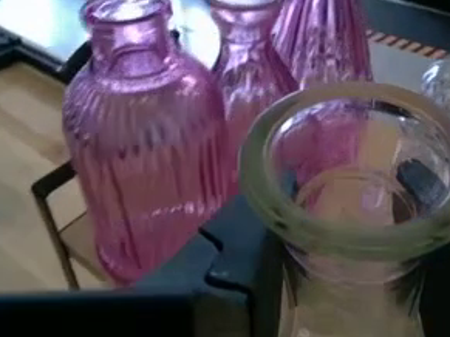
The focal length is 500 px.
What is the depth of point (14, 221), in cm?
44.3
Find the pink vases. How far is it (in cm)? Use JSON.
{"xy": [143, 125], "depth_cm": 17.1}
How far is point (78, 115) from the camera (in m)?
0.174
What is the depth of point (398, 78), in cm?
221.3
